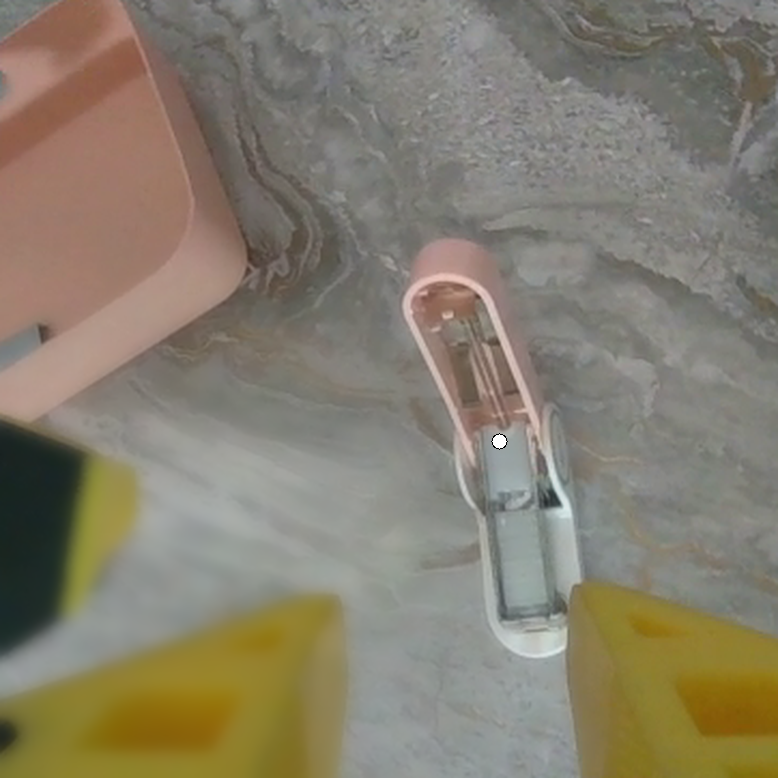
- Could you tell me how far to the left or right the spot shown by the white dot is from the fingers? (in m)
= right by 0.014
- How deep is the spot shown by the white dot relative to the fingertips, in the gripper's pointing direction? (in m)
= 0.124
